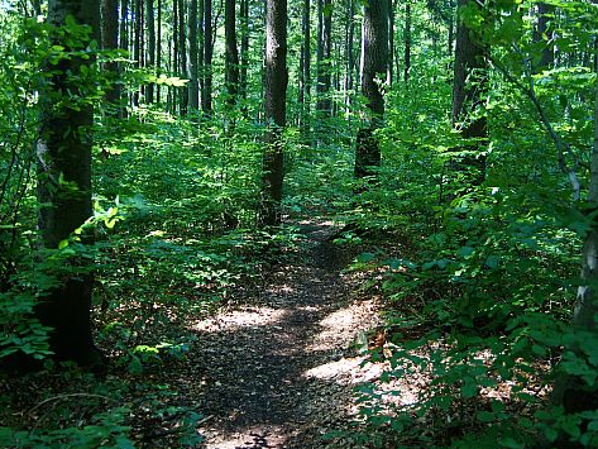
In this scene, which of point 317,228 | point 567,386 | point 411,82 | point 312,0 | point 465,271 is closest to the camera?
point 567,386

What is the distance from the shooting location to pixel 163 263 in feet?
19.7

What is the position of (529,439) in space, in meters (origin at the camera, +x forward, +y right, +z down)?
(2.95, 1.28, 1.19)

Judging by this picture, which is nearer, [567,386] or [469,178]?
[567,386]

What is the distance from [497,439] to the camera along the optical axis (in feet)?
9.97

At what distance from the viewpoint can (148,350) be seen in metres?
5.34

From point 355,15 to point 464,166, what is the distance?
990 inches

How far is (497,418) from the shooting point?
2859 mm

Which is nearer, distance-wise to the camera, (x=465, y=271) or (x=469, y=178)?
(x=465, y=271)

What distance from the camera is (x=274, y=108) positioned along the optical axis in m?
10.5

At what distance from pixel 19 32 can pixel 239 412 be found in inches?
147

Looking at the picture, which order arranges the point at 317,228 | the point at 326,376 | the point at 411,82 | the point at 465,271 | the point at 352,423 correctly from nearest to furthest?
the point at 465,271 → the point at 352,423 → the point at 326,376 → the point at 411,82 → the point at 317,228

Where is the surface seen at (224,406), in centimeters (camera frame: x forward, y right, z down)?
(519, -72, 176)

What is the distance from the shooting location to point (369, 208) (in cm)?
841

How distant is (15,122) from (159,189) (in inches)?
170

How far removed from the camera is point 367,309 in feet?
24.8

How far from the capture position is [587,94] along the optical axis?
3.72 m

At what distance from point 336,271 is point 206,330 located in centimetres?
375

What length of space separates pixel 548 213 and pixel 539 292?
0.44m

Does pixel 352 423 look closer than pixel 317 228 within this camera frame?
Yes

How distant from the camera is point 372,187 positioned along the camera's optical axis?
8.00 m

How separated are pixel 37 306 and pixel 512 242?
3.95 meters

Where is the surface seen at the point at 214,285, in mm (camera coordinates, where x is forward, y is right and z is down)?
(8774, -1389, 994)
